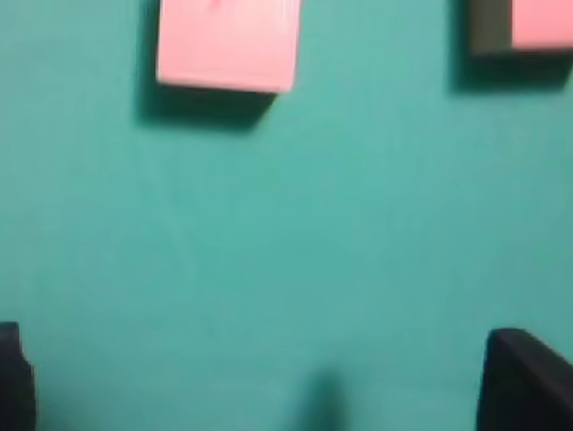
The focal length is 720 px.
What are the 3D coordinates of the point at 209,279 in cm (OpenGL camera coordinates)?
(-2.1, -1.7, -19.7)

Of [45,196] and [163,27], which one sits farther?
[45,196]

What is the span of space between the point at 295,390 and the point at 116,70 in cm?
9.9

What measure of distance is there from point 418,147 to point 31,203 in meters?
0.103

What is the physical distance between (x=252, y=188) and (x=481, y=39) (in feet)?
0.229

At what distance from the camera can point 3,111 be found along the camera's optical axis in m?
0.185

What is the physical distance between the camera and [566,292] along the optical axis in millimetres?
205

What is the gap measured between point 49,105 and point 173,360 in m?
0.076

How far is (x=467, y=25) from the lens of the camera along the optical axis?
0.622 feet

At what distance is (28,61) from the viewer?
0.183 meters

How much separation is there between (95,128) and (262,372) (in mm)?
80

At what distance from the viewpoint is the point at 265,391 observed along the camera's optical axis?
203 mm

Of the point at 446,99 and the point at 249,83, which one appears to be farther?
the point at 446,99

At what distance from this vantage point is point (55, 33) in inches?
7.19

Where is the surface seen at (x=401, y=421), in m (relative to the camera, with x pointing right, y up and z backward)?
(0.032, -0.056, -0.207)

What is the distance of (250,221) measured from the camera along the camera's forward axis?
0.195 m

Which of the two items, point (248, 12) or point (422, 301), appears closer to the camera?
point (248, 12)

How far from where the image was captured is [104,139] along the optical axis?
0.188 metres

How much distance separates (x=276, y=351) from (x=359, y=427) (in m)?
0.031

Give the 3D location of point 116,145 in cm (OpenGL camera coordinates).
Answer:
(-4.5, 1.8, -18.8)

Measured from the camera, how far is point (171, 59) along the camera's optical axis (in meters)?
0.155
